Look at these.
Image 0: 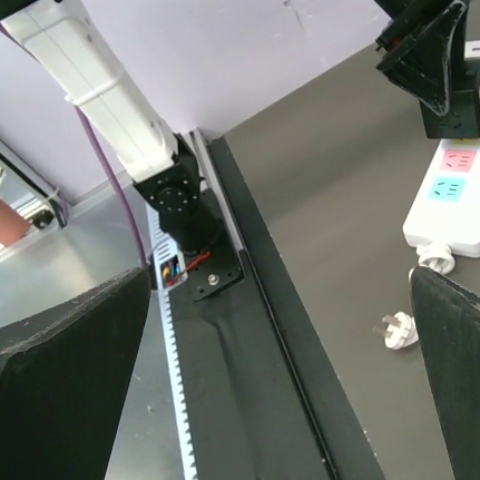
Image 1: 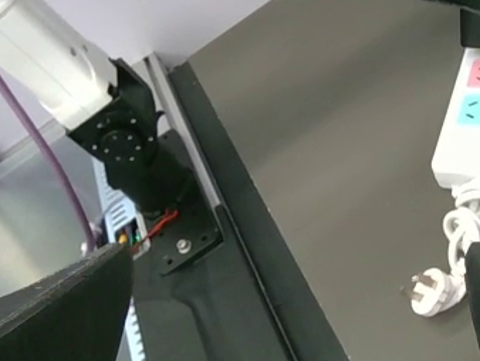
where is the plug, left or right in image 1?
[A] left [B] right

B

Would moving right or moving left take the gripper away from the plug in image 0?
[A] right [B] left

B

